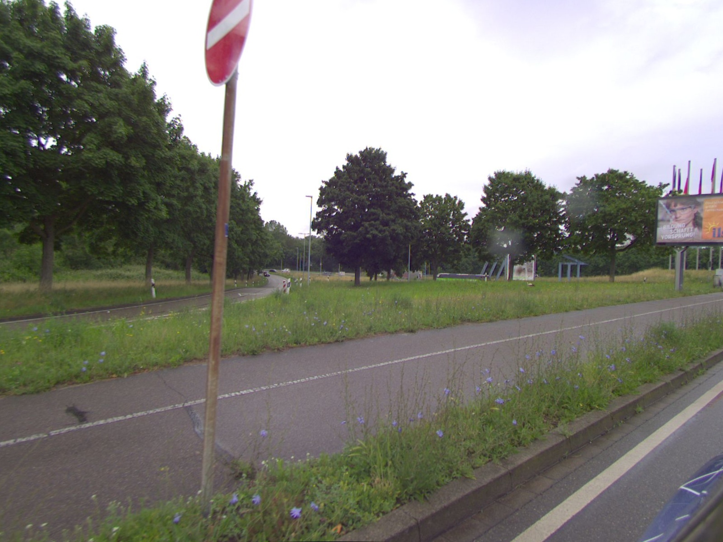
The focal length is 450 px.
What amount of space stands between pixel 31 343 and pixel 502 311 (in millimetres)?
10209

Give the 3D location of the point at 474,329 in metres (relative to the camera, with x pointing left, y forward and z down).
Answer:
(-2.28, 9.29, 1.15)

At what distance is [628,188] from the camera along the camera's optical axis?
5019cm

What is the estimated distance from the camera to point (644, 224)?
1874 inches

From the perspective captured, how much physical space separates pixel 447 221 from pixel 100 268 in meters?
52.6

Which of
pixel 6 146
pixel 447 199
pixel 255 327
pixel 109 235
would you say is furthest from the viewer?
pixel 447 199

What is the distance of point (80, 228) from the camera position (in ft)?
88.3

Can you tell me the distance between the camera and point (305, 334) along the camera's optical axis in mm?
7570

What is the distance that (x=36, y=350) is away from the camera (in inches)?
223

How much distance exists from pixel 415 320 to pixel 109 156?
13629 millimetres

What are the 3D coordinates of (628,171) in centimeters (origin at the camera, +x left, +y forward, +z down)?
(-2968, 5183, -1064)

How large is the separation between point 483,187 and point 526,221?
7283mm

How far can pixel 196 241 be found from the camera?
37.2 metres

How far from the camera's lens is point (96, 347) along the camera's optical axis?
6.30m

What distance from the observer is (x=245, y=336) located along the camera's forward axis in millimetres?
7328

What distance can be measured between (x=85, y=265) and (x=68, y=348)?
75.0 metres

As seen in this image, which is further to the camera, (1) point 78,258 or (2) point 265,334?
(1) point 78,258

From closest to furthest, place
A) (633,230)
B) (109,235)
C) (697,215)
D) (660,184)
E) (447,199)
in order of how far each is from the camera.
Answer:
(697,215), (109,235), (633,230), (660,184), (447,199)

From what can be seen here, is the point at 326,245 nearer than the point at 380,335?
No

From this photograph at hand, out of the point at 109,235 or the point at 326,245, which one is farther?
the point at 326,245

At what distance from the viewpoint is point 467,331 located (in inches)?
356

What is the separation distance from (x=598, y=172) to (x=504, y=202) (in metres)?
10.6

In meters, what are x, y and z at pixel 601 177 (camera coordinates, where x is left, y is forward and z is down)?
(-27.36, 53.04, -10.32)
